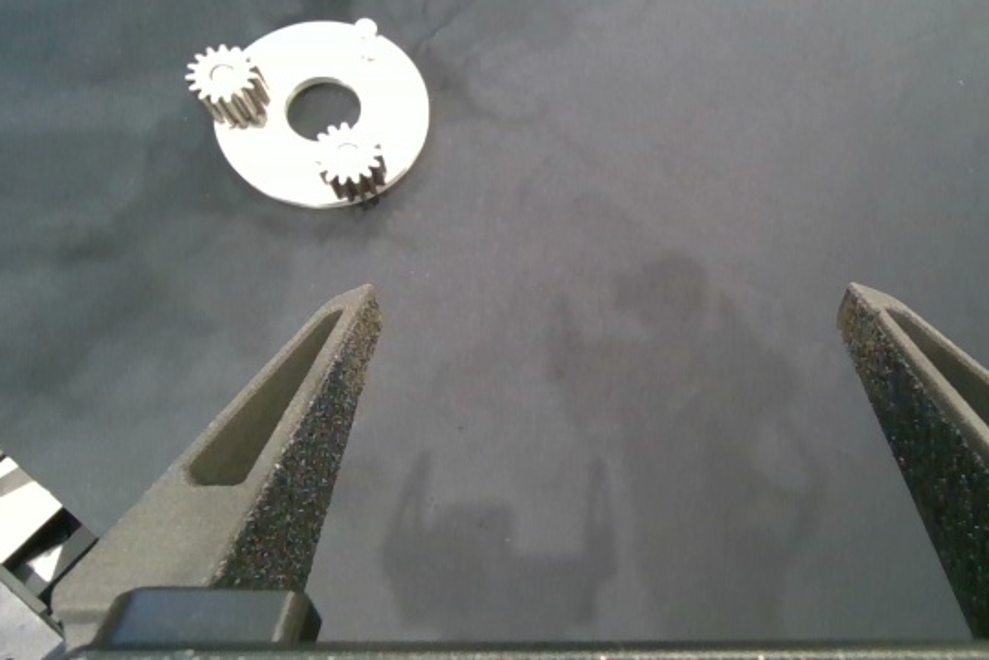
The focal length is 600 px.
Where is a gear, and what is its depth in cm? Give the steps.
Position in the image: (229, 88)
Endpoints: (207, 107), (255, 68)
Span in the image = sqrt((255 - 207)^2 + (107 - 68)^2) = 62 px
True span ≈ 3.9 cm
Depth = focal length * true span / span in the image = 600 * 3.9 / 62 = 37.7 cm
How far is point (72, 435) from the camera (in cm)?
33.8
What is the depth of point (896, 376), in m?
0.105
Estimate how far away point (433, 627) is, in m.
0.333
